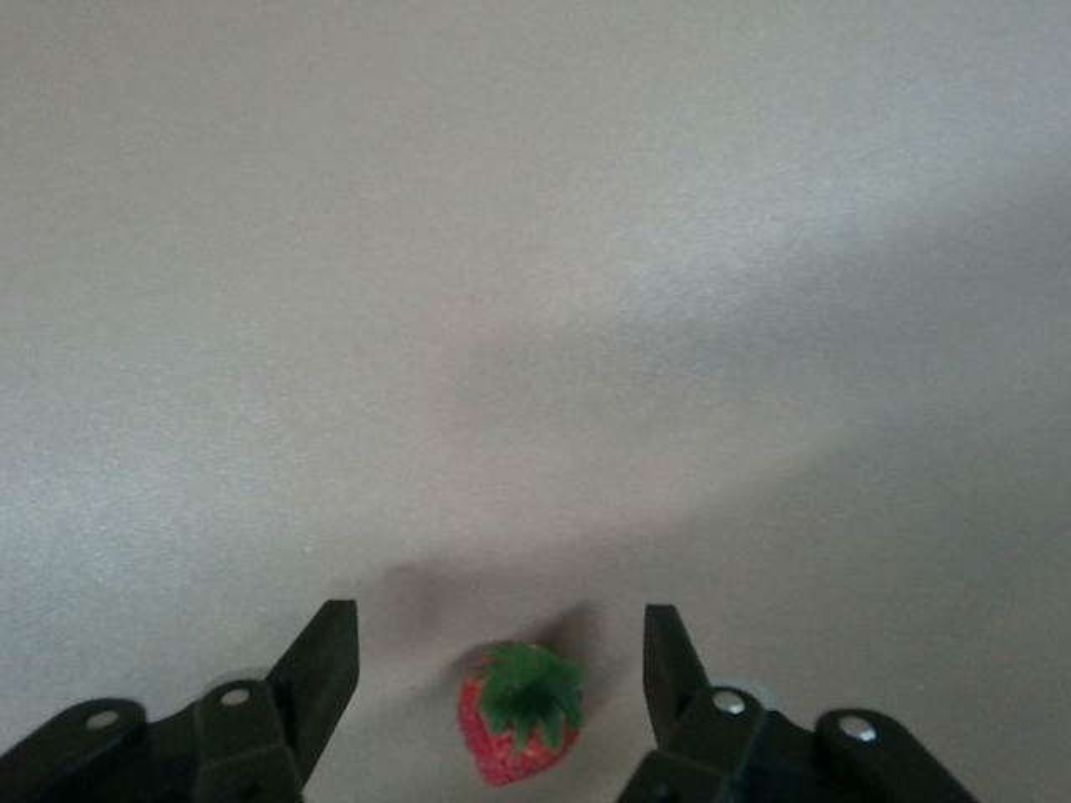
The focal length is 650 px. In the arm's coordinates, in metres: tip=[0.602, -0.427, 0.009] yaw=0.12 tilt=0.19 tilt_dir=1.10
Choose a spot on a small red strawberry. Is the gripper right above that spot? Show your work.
Small red strawberry: pixel (521, 733)
Going straight down, the gripper lands at: (500, 653)
Error right in the image ≈ 0.004 m
Error up in the image ≈ -0.015 m
Image right, in the arm's axes = (cos(yaw), sin(yaw)) = (cos(0.12), sin(0.12)) = (0.993, 0.120)
Image up, in the arm's axes = (-sin(yaw), cos(yaw)) = (-0.120, 0.993)
Move = error right × image right + error up × image up = 0.004 × (0.993, 0.120) + (-0.015) × (-0.120, 0.993) = (0.006, -0.014) m
New position = tip + move = (0.602, -0.427) + (0.006, -0.014) = (0.608, -0.441) m
Length of the move = √(0.006² + (-0.014)²) = 0.015 m
Lined up (within 0.02 m)? 0.015 < 0.02, so yes
